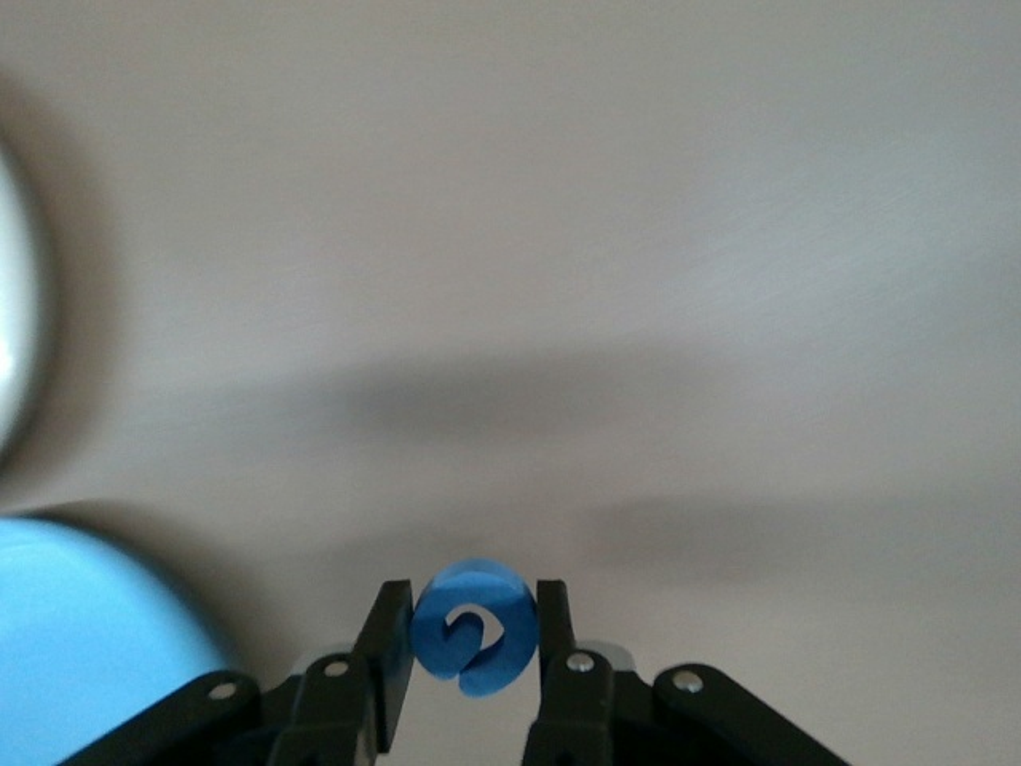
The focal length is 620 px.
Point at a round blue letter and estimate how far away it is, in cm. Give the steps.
Pixel: (474, 631)
Endpoints: (445, 679), (509, 569)
Apparent size = √((509 - 445)² + (679 - 569)²) = 127 px
Real size ≈ 2.9 cm
Distance from the camera = focal length × real size / apparent size = 620 × 2.9 / 127 = 14.2 cm
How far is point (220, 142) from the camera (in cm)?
23.3
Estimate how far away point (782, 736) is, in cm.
9.4
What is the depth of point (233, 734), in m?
0.10
